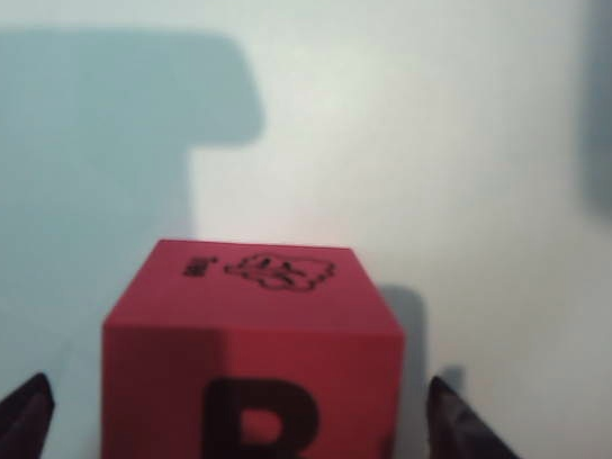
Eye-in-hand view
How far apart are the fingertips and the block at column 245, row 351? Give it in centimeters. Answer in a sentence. The block at column 245, row 351 lies roughly 1.4 cm from the fingertips.
